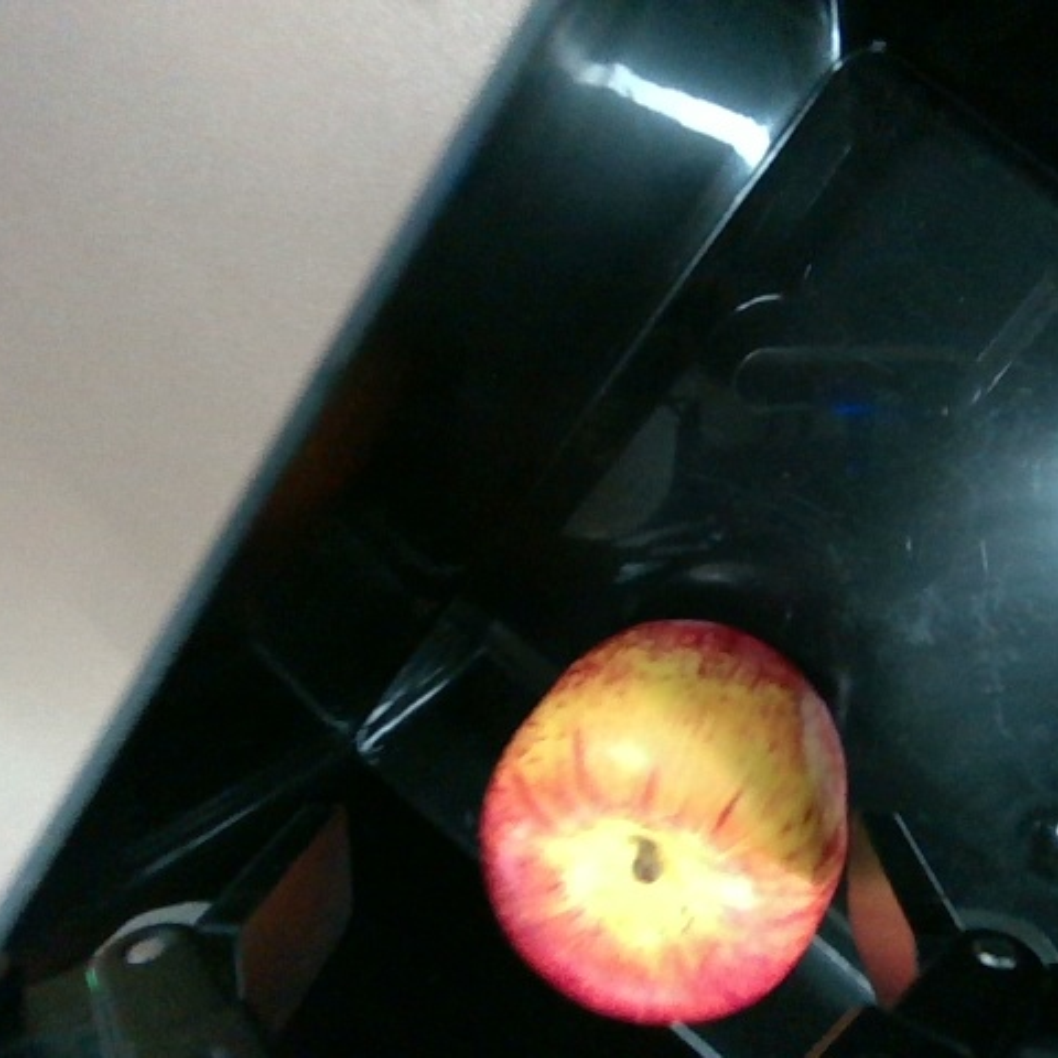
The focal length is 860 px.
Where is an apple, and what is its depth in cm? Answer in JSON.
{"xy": [662, 825], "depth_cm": 14.1}
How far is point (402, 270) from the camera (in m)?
0.127
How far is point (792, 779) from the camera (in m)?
0.144
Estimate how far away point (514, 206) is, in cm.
14.0
